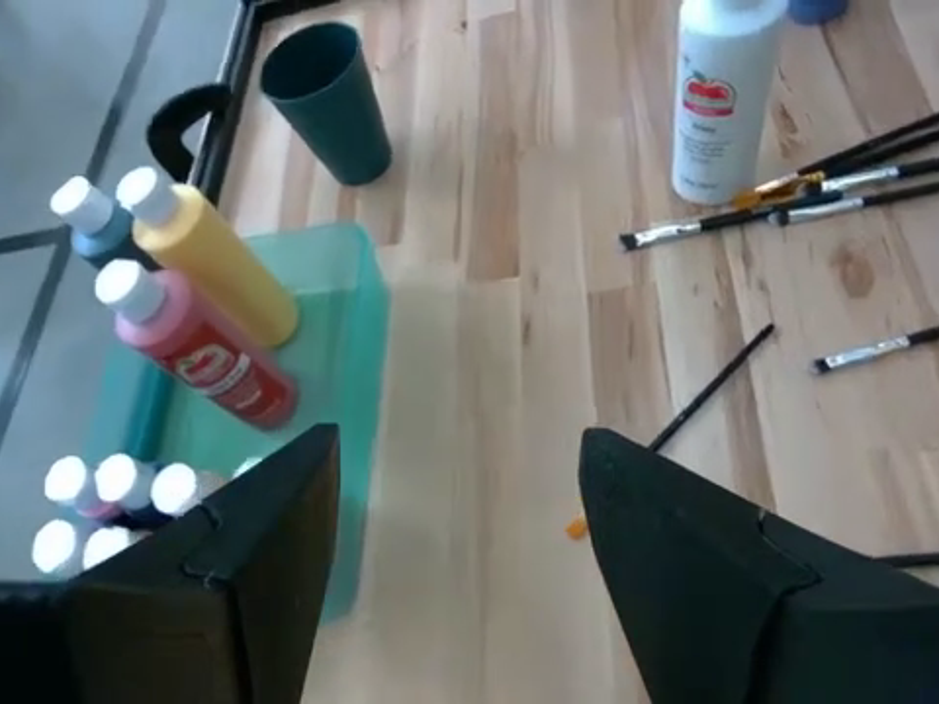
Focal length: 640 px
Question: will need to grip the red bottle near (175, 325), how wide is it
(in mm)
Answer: 42 mm

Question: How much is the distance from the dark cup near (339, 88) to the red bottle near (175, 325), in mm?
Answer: 218 mm

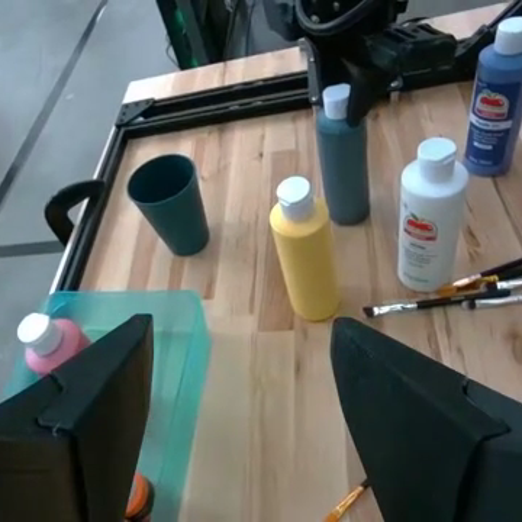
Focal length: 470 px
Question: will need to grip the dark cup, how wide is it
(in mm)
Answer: 67 mm

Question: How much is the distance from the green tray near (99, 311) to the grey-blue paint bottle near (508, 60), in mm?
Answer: 474 mm

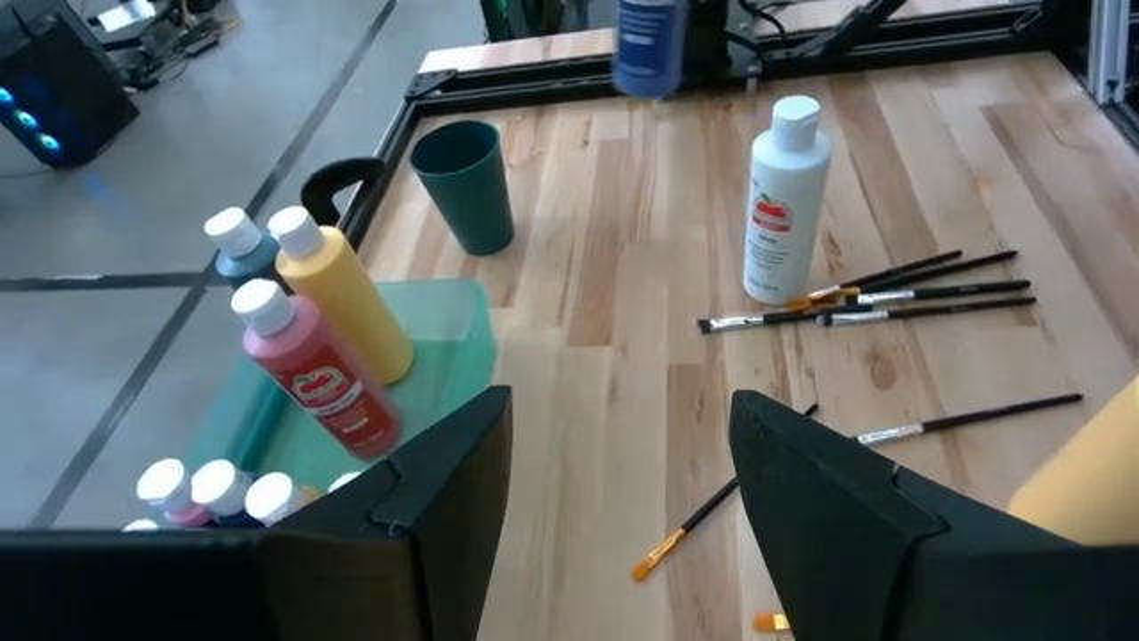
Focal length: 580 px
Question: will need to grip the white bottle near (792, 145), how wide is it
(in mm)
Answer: 47 mm

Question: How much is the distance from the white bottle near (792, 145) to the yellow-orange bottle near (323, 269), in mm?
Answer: 311 mm

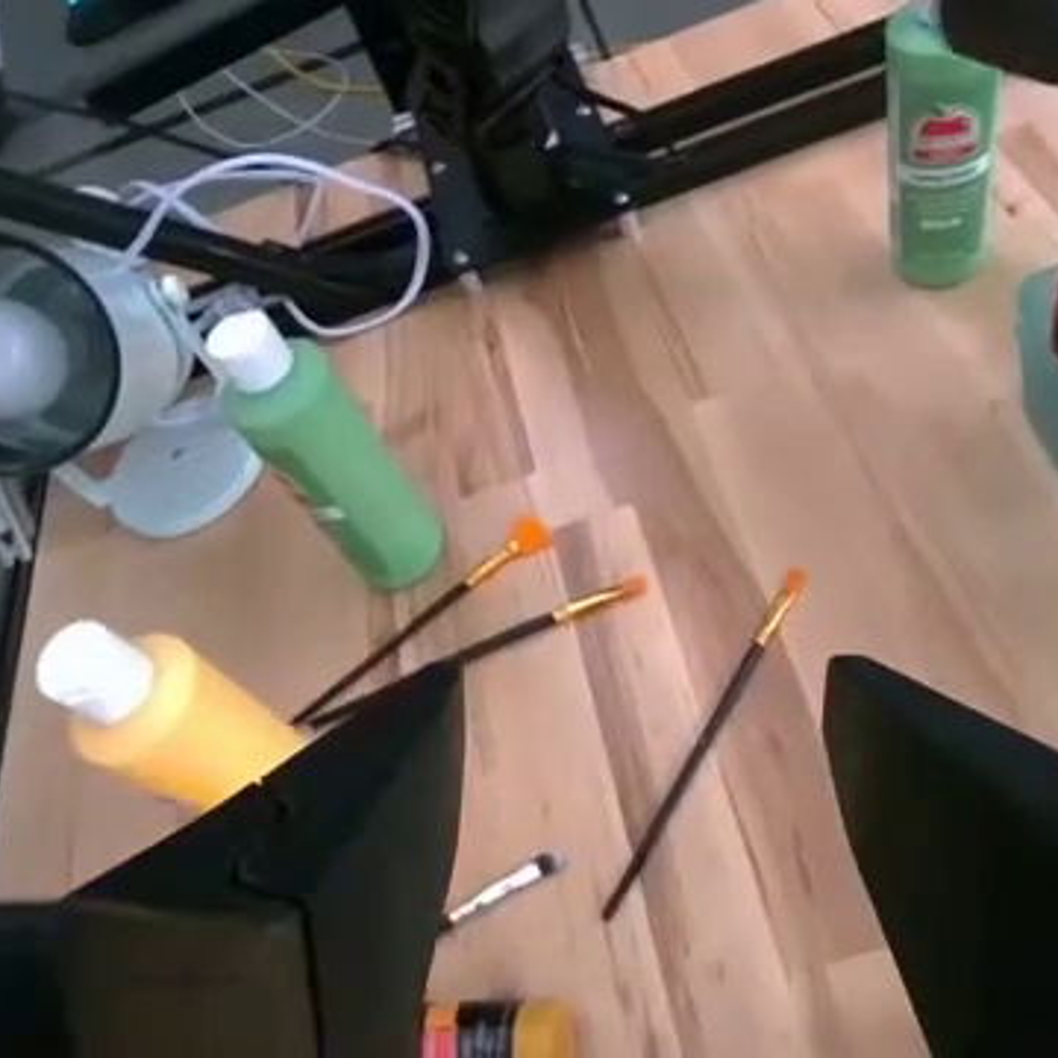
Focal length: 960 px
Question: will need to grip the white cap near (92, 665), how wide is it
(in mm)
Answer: 34 mm

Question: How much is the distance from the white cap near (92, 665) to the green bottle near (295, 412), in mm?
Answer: 131 mm

